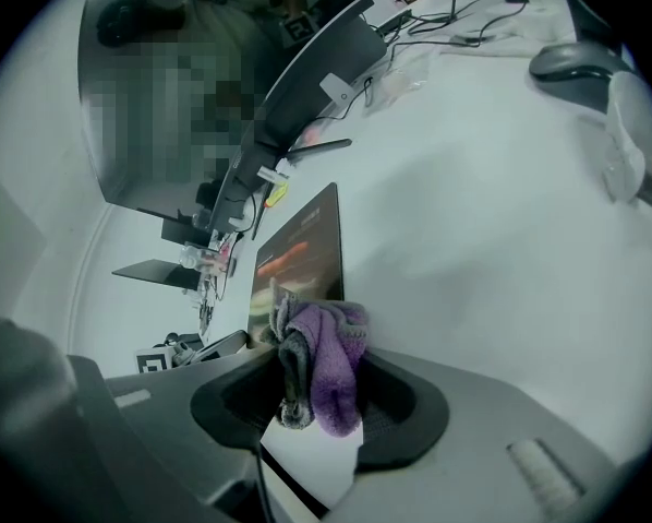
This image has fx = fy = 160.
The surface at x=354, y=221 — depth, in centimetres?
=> 14.7 cm
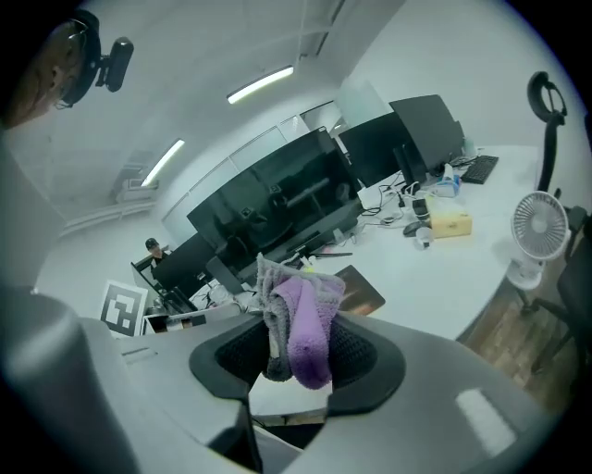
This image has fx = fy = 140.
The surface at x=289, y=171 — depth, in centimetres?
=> 46.8 cm
